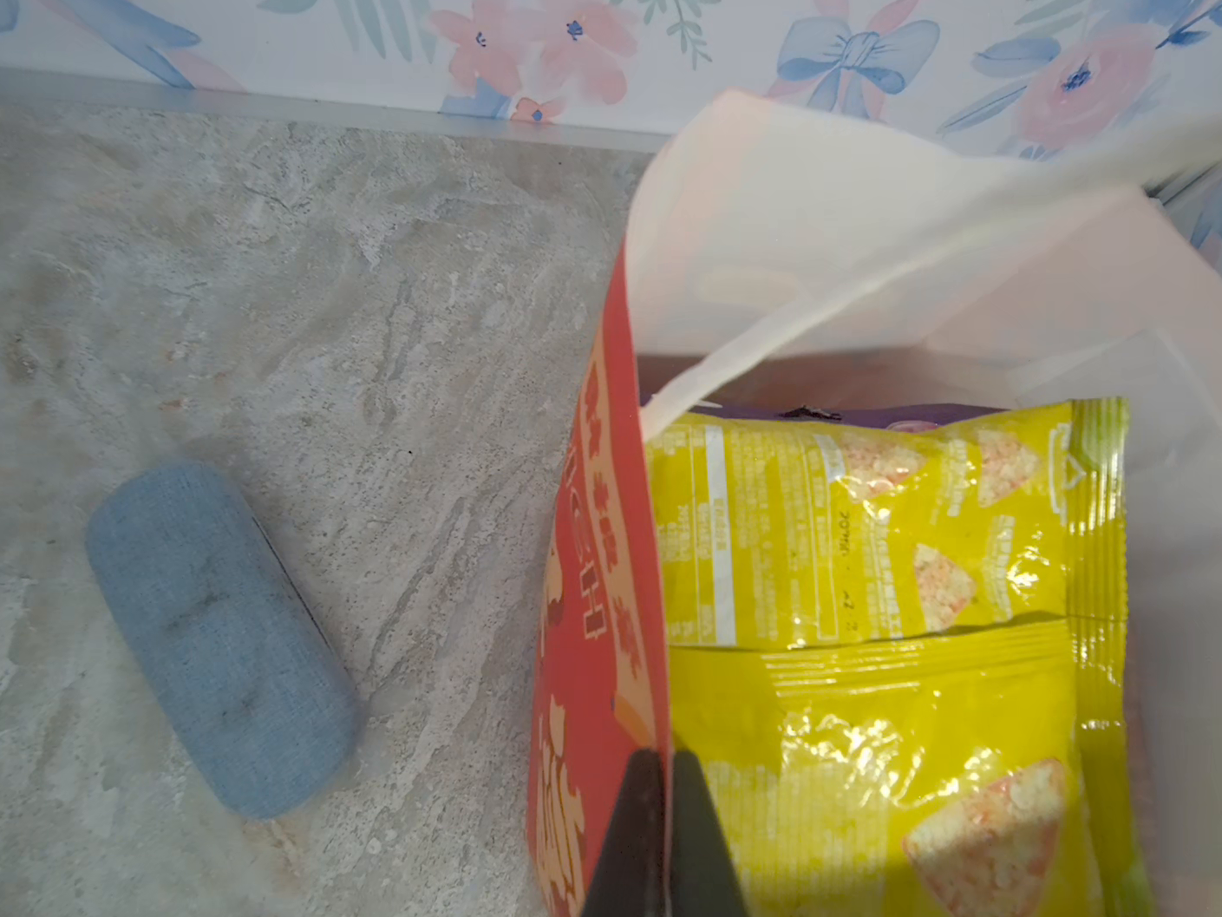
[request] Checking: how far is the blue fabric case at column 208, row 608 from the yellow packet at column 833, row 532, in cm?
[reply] ~27.0 cm
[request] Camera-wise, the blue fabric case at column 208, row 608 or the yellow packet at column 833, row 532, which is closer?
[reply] Looks like the yellow packet.
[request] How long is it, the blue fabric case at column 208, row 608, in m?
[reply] I'd say 0.157 m.
